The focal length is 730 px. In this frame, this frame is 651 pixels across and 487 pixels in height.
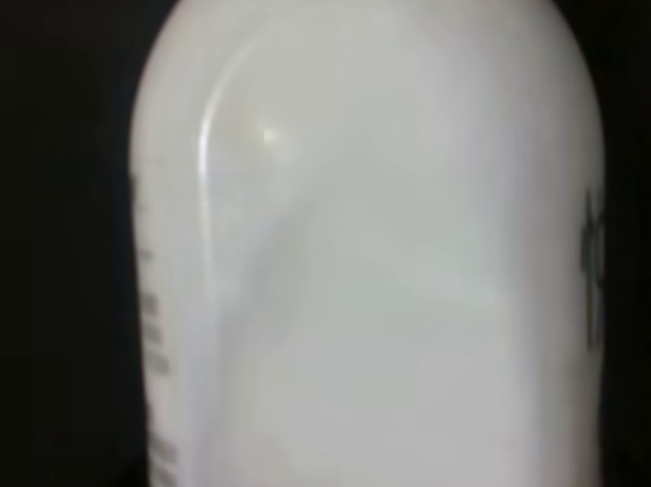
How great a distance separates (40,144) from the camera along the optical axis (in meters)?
0.163

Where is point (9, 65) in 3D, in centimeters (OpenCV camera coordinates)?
(-6.8, -3.8, 16.2)

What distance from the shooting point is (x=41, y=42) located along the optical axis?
6.32 inches

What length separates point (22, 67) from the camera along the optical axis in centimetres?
16.2

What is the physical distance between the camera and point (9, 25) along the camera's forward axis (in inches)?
6.34

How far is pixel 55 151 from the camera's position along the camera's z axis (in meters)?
0.163

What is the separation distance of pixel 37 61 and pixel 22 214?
1.32 inches

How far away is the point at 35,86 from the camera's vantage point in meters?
0.162

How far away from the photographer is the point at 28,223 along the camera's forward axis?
0.546 ft

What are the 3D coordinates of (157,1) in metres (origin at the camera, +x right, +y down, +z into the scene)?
(-0.035, -0.051, 0.157)

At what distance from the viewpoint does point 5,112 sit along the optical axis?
0.163 m

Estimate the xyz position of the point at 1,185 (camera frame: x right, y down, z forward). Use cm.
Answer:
(-7.2, -1.3, 16.6)

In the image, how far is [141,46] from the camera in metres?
0.159
